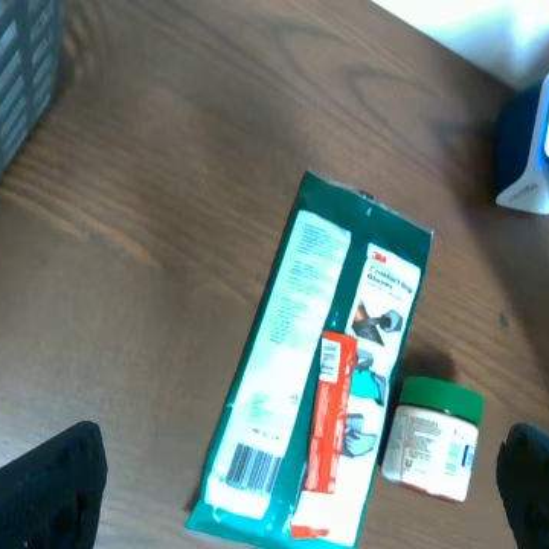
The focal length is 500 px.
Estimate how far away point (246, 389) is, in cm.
38.2
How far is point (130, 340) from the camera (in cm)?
36.6
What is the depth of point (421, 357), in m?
0.454
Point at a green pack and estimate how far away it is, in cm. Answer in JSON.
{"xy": [353, 252], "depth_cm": 43.5}
